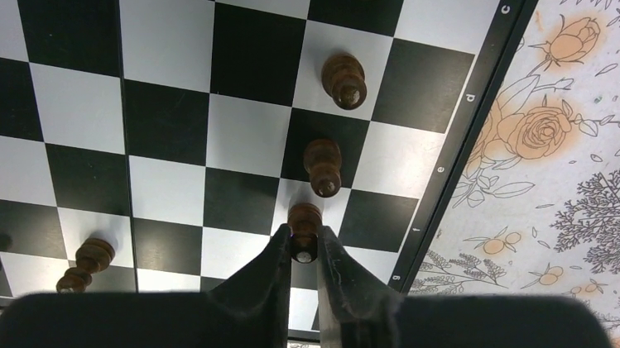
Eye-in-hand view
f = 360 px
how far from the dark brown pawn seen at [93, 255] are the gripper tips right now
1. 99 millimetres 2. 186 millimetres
1
